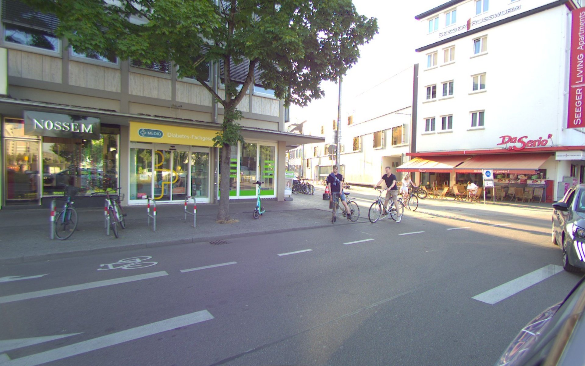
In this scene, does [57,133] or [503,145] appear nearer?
[57,133]

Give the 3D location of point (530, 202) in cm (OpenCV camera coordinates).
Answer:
(1471, 137, 1844)

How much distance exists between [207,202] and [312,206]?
186 inches

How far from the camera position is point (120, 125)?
37.5 ft

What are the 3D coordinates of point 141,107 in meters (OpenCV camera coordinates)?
(-5.79, -2.74, 11.93)

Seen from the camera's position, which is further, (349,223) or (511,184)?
(511,184)

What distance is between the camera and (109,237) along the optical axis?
22.5ft

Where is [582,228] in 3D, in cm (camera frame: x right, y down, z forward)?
(473, 75, 487)

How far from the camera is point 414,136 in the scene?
2850 centimetres

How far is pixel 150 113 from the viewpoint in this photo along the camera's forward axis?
12.1m

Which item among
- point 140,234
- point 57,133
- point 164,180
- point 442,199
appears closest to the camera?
point 140,234

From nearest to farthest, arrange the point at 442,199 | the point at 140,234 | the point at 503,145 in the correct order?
the point at 140,234 < the point at 442,199 < the point at 503,145

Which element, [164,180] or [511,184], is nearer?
[164,180]

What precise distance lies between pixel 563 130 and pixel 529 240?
59.4 feet

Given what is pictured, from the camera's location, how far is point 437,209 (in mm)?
13922

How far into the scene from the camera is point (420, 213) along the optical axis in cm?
1207

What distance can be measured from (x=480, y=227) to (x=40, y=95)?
14.7 metres

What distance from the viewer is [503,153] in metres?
22.2

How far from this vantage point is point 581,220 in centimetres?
494

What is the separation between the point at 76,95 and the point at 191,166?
4699 millimetres

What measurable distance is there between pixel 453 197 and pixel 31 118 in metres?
23.5

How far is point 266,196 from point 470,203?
39.1 ft

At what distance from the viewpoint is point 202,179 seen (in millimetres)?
14119
